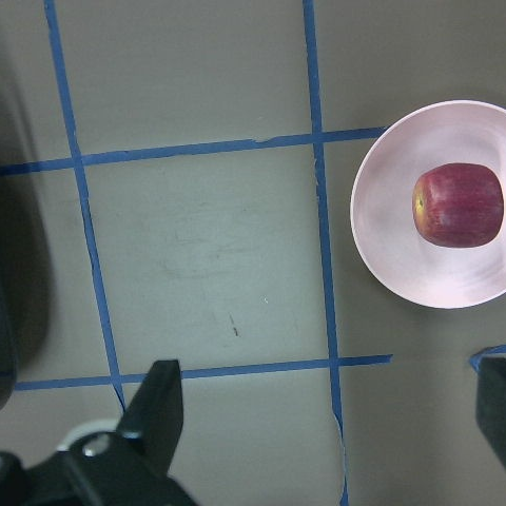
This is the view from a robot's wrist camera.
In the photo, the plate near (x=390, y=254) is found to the right of the gripper.
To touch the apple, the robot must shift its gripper 120 mm right, 23 mm up and 264 mm forward.
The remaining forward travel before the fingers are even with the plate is 332 mm.
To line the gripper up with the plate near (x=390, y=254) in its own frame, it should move 77 mm right and 33 mm down.
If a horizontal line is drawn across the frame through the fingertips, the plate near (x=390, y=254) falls above it.
